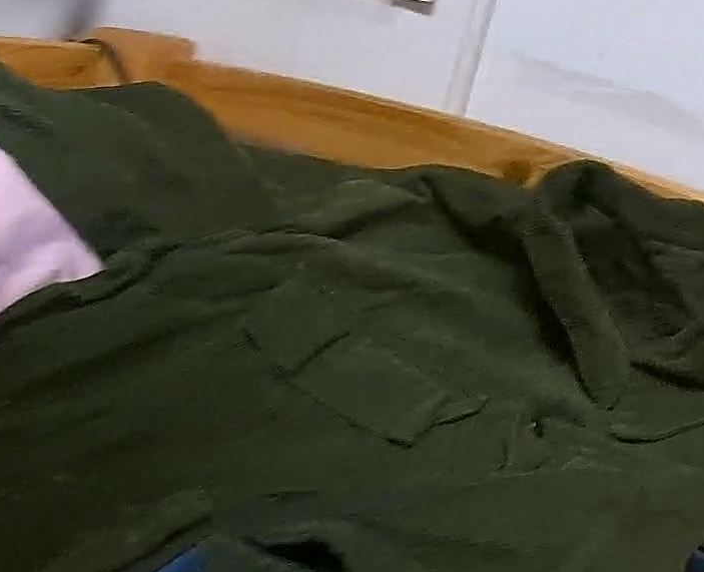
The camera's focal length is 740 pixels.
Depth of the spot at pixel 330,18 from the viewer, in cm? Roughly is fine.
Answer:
68 centimeters
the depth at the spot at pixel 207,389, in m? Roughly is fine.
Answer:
0.39 meters
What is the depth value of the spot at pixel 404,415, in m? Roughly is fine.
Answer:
0.40 meters
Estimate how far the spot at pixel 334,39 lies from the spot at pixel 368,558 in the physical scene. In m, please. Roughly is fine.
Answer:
0.53 meters
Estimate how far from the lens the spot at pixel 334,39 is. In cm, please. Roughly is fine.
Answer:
68 centimeters
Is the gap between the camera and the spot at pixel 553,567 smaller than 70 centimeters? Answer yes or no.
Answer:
Yes
